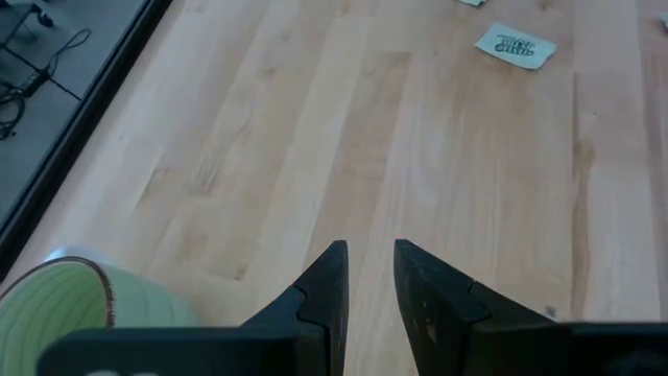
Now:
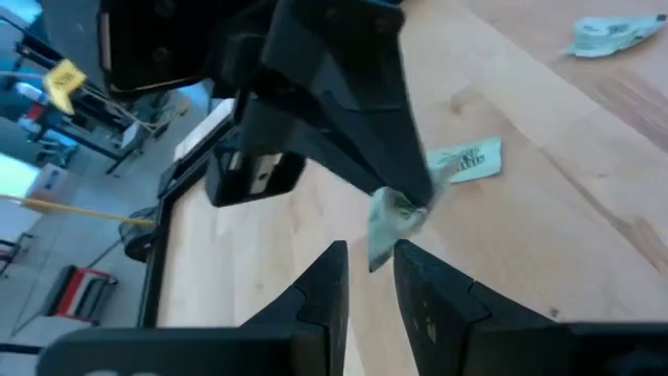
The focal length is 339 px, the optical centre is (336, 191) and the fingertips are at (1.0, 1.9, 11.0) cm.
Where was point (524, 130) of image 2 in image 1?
[577, 52]
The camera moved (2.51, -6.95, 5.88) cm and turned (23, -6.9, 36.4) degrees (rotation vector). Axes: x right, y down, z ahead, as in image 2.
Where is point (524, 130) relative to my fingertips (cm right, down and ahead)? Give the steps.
Match in image 1: (577, 52)
Lens distortion: small
Without the rotation = (577, 52) rotated by (-23, 6.9, -36.4) degrees = (514, 67)
Shift in y = 67 - 130 = -63 px
Pixels from centre = 67 - 191 = -124 px
Depth = (focal length · move down - pixels from centre · move ahead) / shift = (339 · (-6.95) - (-124) · 5.88) / (-63) = (-2356.05 - (-729.12)) / (-63) = -1626.93 / (-63) = 25.8 cm
Right of the camera = (x - centre x) · depth / focal length = (524 - 336) · 25.8 / 339 = 14.3 cm
Down from the camera = (y - centre y) · depth / focal length = (130 - 191) · 25.8 / 339 = -4.6 cm
From the fingertips = (right, down, depth) - fingertips = (14.3, -4.6, 25.8) - (1.0, 1.9, 11.0) = (13.3, -6.5, 14.8) cm
Between the fingers? no
